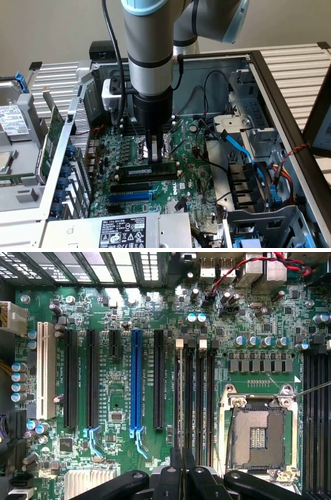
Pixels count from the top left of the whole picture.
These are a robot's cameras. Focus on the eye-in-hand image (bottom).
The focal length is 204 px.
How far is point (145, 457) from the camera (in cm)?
17.9
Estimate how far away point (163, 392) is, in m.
0.19
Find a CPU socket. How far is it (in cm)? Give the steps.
Position in the image: (259, 433)
Opposite edges: (219, 433), (297, 433)
Size in pixels = 297 - 219 = 78 px
True size ~ 7.7 cm
Depth = focal length * true size / size in pixels = 204 * 7.7 / 78 = 20.1 cm
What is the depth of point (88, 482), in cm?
18.6
